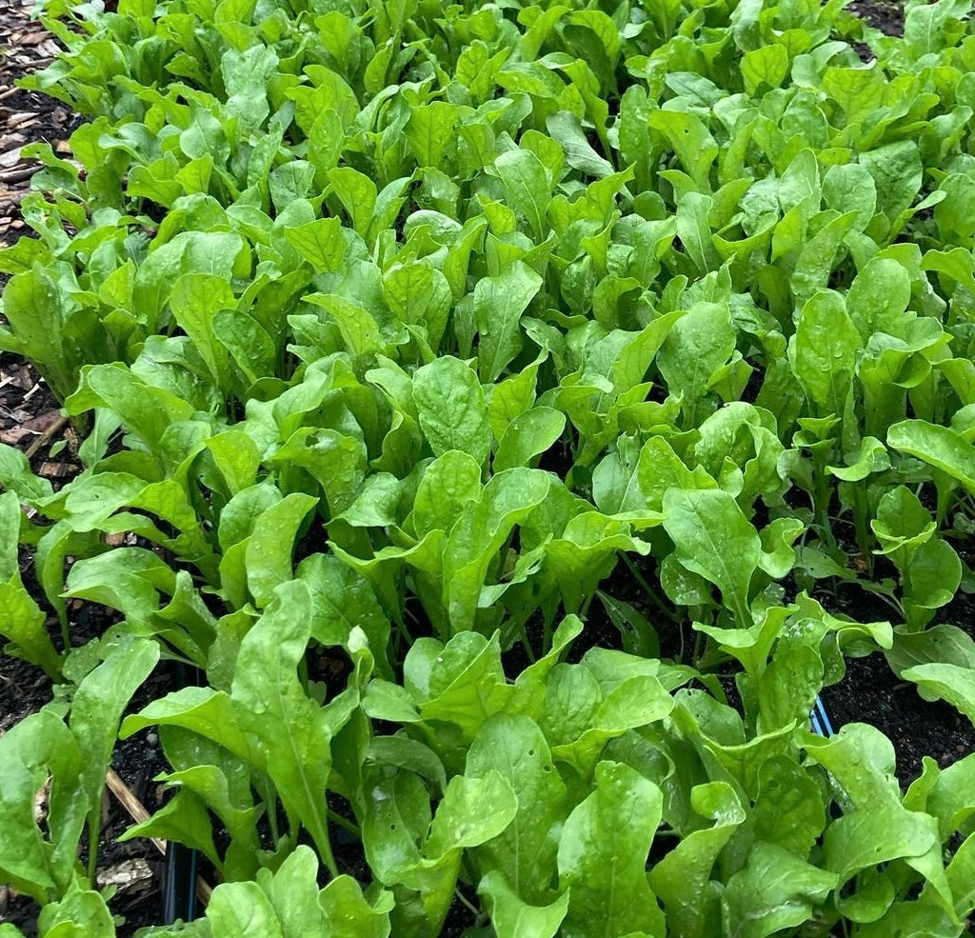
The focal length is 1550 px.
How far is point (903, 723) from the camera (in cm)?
82.5
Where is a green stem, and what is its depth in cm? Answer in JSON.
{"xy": [649, 588], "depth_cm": 84.0}
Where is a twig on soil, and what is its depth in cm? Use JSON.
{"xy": [145, 816], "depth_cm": 77.8}
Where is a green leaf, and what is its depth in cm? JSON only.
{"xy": [288, 709], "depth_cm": 67.2}
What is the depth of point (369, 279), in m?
0.898
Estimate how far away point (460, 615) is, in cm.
74.4
